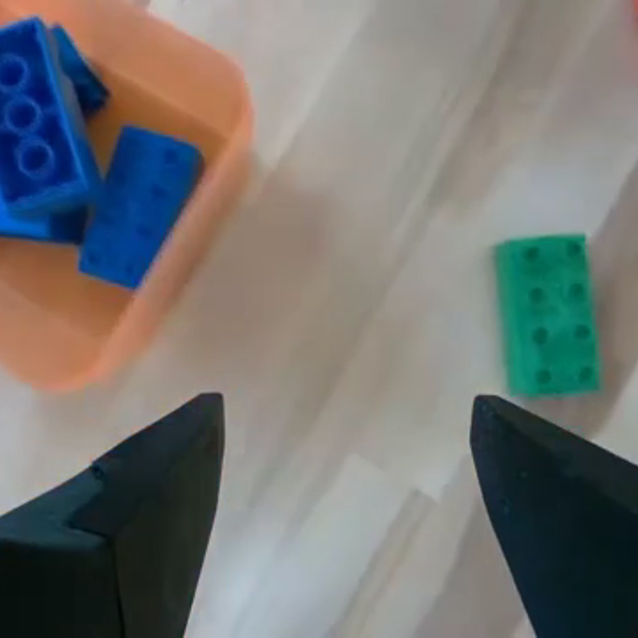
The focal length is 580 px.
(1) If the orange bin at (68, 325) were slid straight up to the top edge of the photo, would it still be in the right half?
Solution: no
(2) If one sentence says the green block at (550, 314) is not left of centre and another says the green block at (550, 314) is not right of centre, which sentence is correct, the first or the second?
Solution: the first
